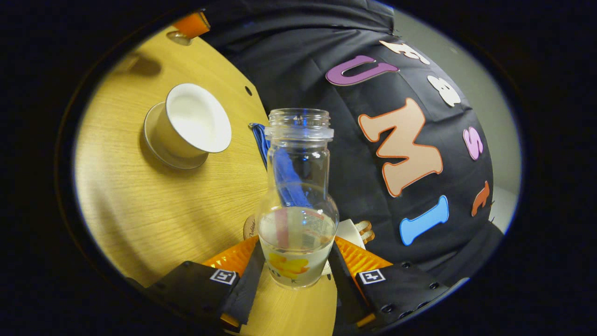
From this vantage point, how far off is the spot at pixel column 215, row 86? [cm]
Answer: 28 cm
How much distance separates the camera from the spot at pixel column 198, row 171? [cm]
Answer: 17 cm
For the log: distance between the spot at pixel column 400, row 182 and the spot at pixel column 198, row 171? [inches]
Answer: 23 in
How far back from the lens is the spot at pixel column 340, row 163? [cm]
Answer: 50 cm
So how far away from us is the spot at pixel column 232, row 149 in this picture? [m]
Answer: 0.27 m
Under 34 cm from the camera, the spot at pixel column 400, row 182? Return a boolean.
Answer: false
